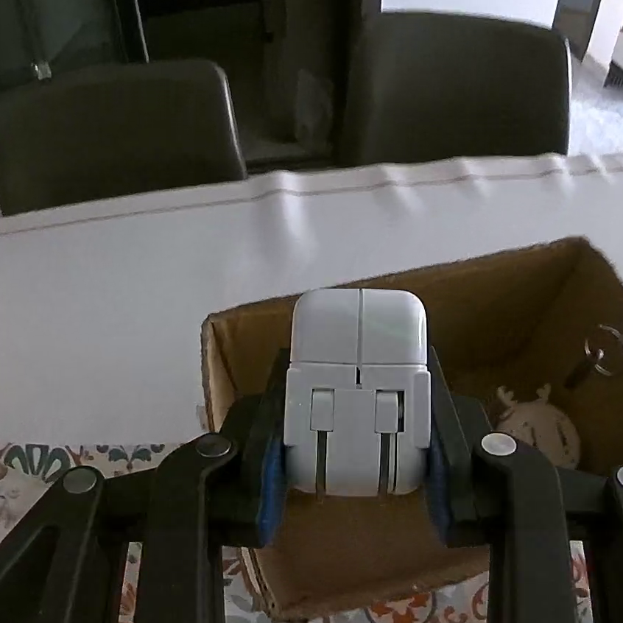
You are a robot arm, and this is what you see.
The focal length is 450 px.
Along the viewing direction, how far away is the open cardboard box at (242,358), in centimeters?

The depth is 24.4 centimeters.

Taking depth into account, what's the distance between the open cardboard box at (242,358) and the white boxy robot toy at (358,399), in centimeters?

The distance is about 17.4 centimeters.

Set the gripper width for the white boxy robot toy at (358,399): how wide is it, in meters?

It measures about 0.029 meters.

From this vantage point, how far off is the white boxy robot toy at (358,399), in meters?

Maybe 0.085 meters.

